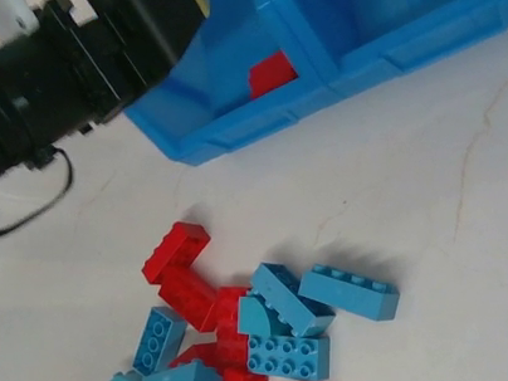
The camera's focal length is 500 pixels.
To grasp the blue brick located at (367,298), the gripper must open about 0.024 m.
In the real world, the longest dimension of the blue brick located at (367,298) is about 0.068 m.
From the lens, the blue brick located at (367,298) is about 0.331 m away.
